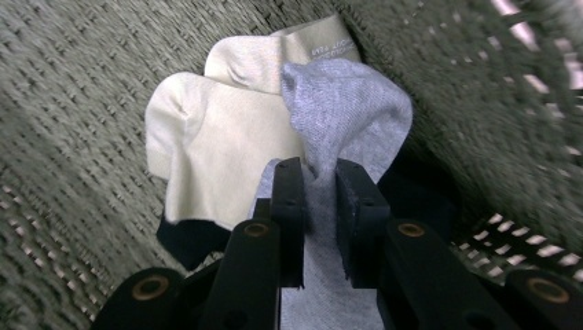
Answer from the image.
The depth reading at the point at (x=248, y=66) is 16.3 cm.
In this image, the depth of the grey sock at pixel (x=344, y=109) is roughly 9.1 cm.
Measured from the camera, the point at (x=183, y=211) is 16.6 cm away.
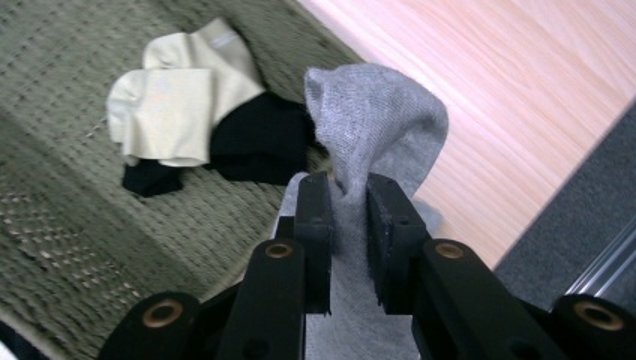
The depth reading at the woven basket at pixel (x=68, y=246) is 28.2 cm.
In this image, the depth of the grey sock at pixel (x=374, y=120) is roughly 8.6 cm.
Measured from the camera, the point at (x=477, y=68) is 31.2 cm away.
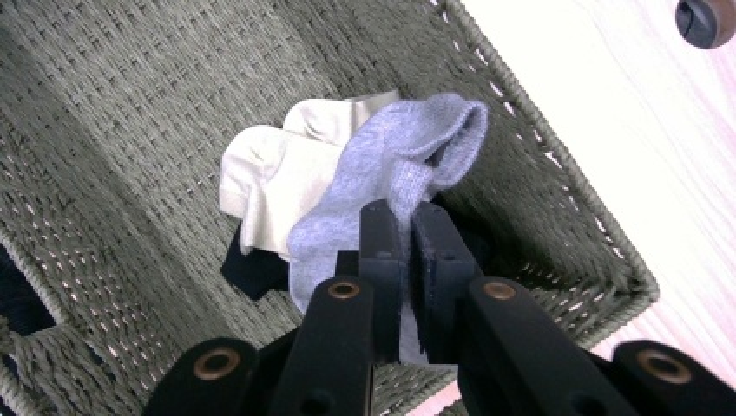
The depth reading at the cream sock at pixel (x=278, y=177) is 24.7 cm.
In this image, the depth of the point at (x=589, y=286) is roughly 19.9 cm.
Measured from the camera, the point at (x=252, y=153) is 26.6 cm away.
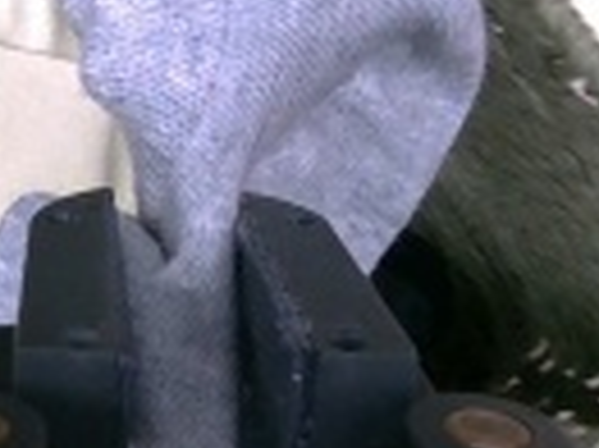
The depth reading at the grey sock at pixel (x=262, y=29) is 8.9 cm.
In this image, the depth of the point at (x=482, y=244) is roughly 28.5 cm.
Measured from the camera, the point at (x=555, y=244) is 23.7 cm away.
